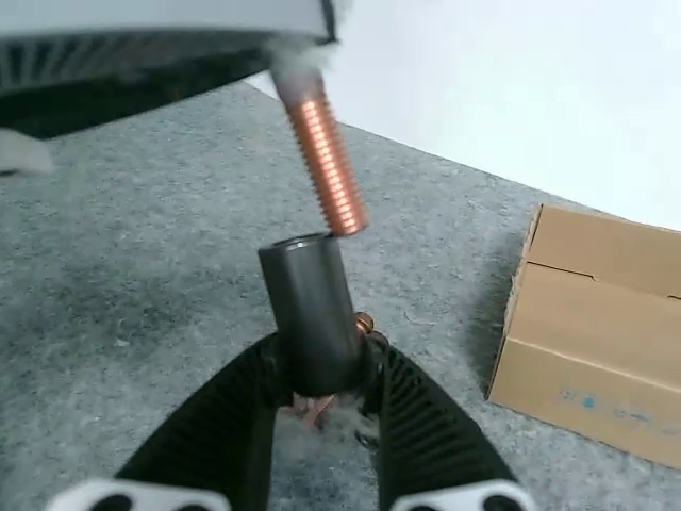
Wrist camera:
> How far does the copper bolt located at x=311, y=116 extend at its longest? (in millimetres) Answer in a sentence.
The maximum extent of the copper bolt located at x=311, y=116 is roughly 31 mm.
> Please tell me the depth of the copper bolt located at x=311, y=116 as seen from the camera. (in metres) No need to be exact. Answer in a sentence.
The range from the camera to the copper bolt located at x=311, y=116 is 0.10 m.
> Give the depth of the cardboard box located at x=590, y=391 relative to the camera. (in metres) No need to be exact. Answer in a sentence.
The camera sees the cardboard box located at x=590, y=391 at a depth of 0.23 m.
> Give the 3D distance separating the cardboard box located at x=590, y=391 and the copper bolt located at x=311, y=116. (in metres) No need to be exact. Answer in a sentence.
The cardboard box located at x=590, y=391 and the copper bolt located at x=311, y=116 are 0.20 m apart.
